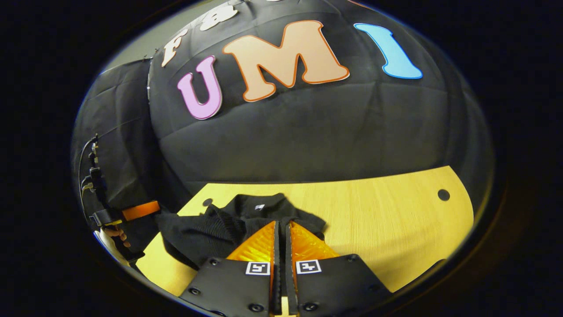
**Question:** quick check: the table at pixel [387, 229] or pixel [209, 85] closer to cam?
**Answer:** table at pixel [387, 229]

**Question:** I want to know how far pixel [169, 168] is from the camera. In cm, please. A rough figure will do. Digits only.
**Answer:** 83

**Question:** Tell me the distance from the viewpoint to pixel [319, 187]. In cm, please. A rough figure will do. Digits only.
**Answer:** 48

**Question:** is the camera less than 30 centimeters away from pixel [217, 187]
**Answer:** no

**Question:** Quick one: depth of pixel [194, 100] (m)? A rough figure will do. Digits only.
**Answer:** 0.47

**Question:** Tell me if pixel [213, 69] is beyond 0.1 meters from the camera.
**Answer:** yes

